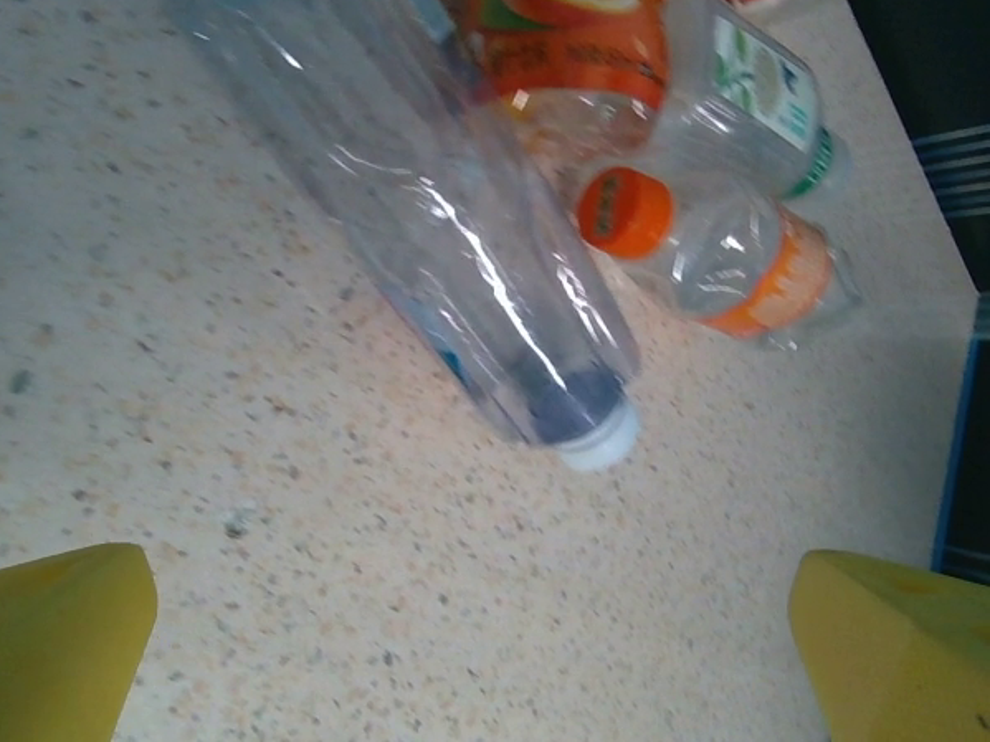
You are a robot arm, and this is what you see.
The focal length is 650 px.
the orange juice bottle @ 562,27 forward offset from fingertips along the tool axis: 12.4cm
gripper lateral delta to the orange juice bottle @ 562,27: right by 2.4cm
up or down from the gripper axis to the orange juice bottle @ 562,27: up
